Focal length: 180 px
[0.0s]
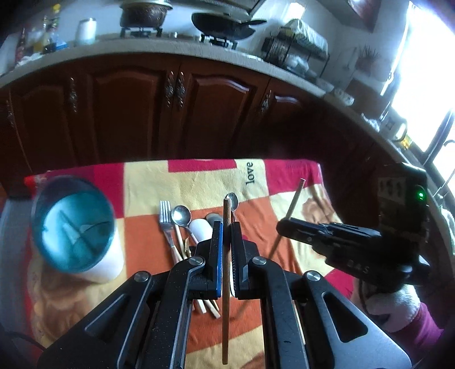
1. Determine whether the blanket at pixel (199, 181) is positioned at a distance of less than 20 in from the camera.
yes
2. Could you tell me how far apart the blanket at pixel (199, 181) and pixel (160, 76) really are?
The distance is about 17.9 in.
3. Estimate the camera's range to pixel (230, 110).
Around 29.3 in.
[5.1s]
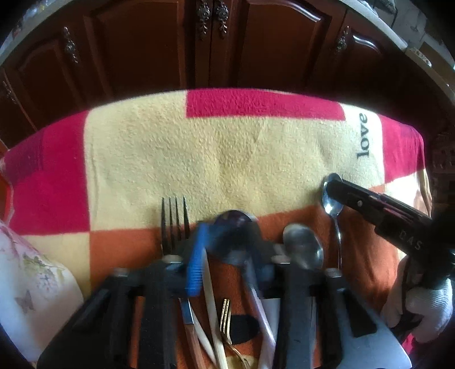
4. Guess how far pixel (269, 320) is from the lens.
It's about 3.9 in away.
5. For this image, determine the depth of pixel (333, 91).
Estimated at 20.9 in.
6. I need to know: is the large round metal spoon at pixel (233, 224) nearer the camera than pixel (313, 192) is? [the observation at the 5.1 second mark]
yes
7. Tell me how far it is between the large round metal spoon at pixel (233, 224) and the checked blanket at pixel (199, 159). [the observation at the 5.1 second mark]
It comes to 2.2 in.
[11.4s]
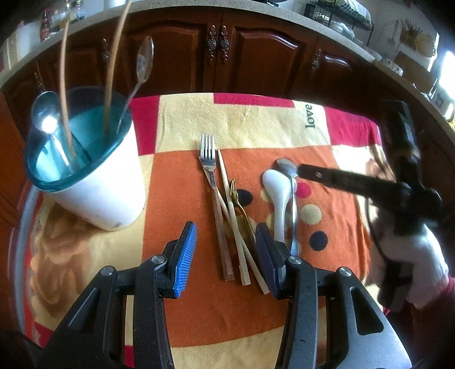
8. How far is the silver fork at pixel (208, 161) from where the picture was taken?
Its depth is about 10.1 in.
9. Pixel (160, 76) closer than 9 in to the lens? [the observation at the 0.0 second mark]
no
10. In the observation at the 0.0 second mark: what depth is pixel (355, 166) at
Somewhere near 27.4 in.
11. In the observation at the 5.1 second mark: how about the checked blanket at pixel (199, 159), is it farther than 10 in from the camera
no
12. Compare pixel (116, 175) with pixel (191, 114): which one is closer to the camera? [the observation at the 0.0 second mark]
Pretty sure it's pixel (116, 175).
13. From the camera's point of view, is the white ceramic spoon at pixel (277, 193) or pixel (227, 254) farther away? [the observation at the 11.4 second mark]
the white ceramic spoon at pixel (277, 193)
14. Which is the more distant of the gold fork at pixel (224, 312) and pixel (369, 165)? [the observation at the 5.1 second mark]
Pixel (369, 165) is the more distant one.
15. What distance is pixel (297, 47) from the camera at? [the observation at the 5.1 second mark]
Roughly 15.1 in.
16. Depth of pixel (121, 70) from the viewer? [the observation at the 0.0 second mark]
Pixel (121, 70) sits about 17.2 in away.
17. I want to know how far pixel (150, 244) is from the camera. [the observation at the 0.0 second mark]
That's 11.1 in.
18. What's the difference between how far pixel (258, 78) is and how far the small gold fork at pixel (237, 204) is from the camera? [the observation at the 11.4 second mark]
I'd say 15.8 in.
